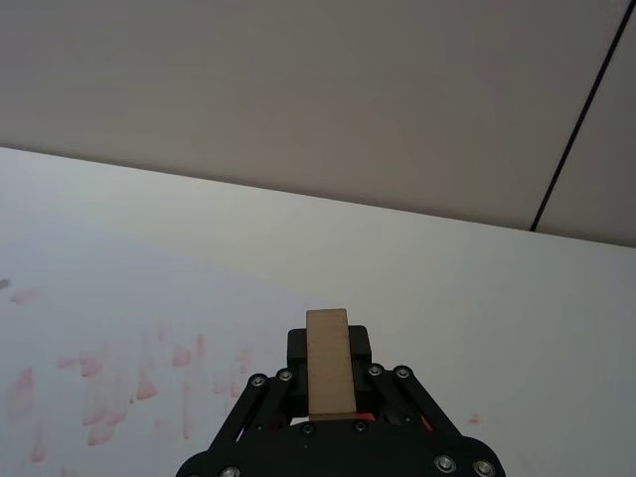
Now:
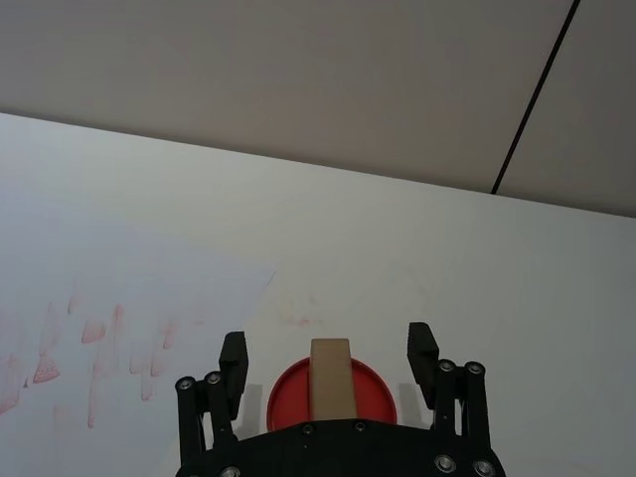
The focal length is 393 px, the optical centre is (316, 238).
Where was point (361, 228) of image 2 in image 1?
[408, 264]
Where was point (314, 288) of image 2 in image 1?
[368, 320]
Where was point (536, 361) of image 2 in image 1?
[581, 392]
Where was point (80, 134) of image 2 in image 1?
[156, 180]
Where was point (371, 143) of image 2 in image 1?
[415, 185]
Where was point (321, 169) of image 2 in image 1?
[369, 209]
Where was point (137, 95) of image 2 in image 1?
[206, 147]
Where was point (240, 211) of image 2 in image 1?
[299, 249]
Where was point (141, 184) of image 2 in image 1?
[211, 225]
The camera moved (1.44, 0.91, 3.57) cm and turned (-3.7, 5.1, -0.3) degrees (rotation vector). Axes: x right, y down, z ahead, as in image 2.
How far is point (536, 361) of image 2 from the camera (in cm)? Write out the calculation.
In image 1: (581, 392)
Lens distortion: small
Without the rotation = (581, 392) rotated by (3.7, -5.1, 0.3) degrees = (527, 357)
Parallax in x = 527 - 536 = -9 px, too small to triangulate
Depth by eye ≈ 24.2 cm
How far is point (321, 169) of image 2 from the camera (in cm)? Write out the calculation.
In image 1: (369, 209)
Lens distortion: small
Without the rotation = (369, 209) rotated by (3.7, -5.1, 0.3) degrees = (334, 184)
Parallax in y = 184 - 169 = 15 px
Pixels from centre = 184 - 238 = -54 px
Depth = (focal length × move down - pixels from centre × move ahead) / parallax = (393 × 0.91 - (-54) × 3.57) / 15 = (357.63 - (-192.78)) / 15 = 550.41 / 15 = 36.7 cm
